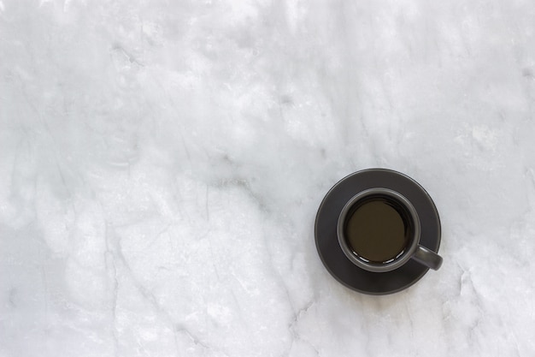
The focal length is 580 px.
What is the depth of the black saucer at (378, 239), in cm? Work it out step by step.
Opposite edges: (314, 231), (441, 231)
Actual span ≈ 19.2 cm
Apparent span = 441 - 314 = 127 px
Depth = focal length × actual span / apparent span = 580 × 19.2 / 127 = 87.7 cm
